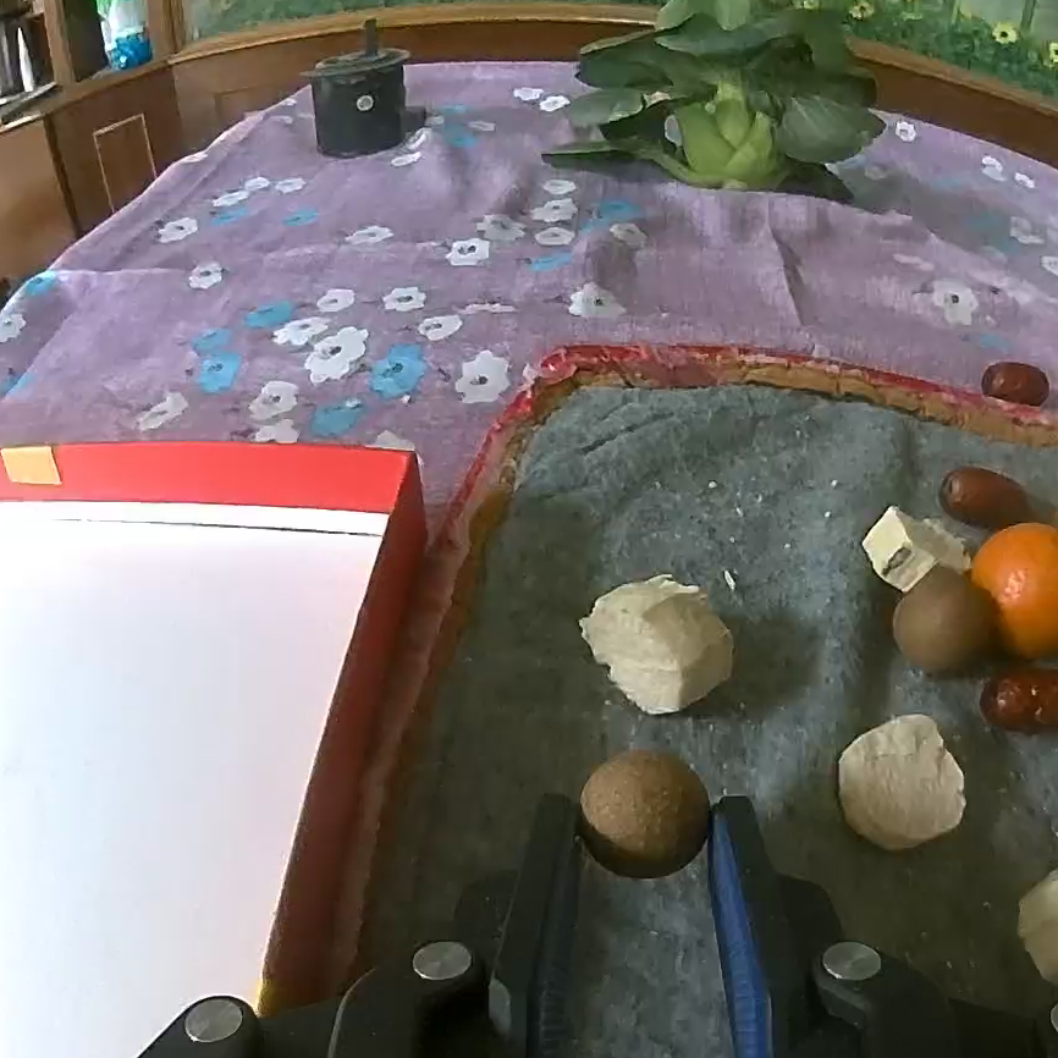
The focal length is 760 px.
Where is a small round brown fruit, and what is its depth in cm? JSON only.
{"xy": [644, 830], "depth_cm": 11.0}
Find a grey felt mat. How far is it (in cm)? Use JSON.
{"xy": [711, 457], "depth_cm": 21.2}
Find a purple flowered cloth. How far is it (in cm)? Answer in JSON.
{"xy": [528, 249], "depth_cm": 29.0}
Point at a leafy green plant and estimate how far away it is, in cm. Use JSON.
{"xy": [729, 109], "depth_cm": 30.5}
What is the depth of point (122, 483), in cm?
17.5
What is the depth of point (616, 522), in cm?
19.4
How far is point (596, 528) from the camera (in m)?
0.19
